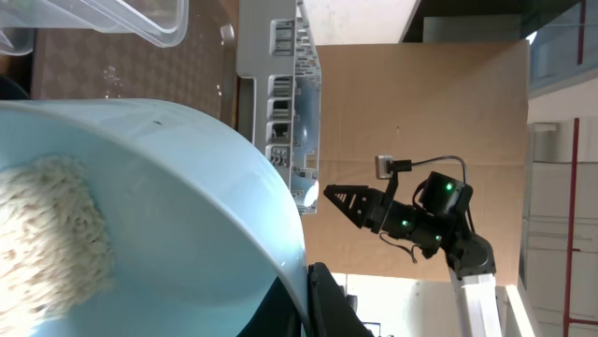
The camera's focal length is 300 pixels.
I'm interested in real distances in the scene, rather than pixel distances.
Question: Report the point-to-point distance between the point at (462, 74) and the point at (545, 69).
Answer: distance from the point at (462, 74) to the point at (545, 69) is roughly 216.2 cm

Question: what depth is the point at (562, 177) at
Answer: The picture puts the point at (562, 177) at a depth of 274.0 cm.

Question: Quick one: depth of the point at (192, 14)?
Answer: The point at (192, 14) sits 36.7 cm from the camera.

Question: For the log: distance between the point at (529, 211) and the point at (375, 89)?
Answer: The straight-line distance between the point at (529, 211) and the point at (375, 89) is 267.8 cm.

Question: Tell me the distance from the viewpoint to the point at (153, 260).
Answer: The point at (153, 260) is at a depth of 14.2 cm.

Question: How far away does the point at (529, 211) sit from the point where this was shot?
Answer: From the lens, the point at (529, 211) is about 282.6 cm away.

Question: Farther one, the point at (375, 89) or the point at (545, 69)?
Answer: Between the point at (545, 69) and the point at (375, 89), the one that lies farther from the camera is the point at (545, 69).

